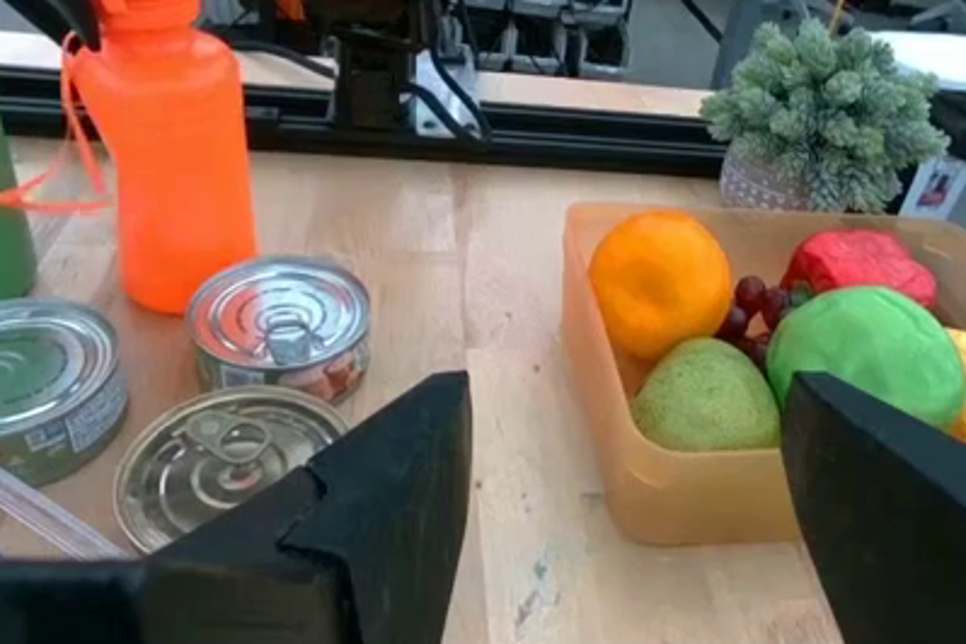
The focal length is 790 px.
Going by the picture, should the green pear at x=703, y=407 be shifted right or left to make it less off-centre? Format: JSON Answer: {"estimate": "left"}
After a vertical cut through the gripper's center, which piece, left or right, should I keep to get rid of the green pear? Format: JSON Answer: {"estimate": "left"}
Nudging the tin at x=3, y=374 so it sits nearer the image's vertical centre line means moving it which way, right or left? Format: JSON Answer: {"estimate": "right"}
With the gripper at the image centre, which of its sides is less likely to bump the tin at x=3, y=374, left or right? Format: JSON Answer: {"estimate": "right"}
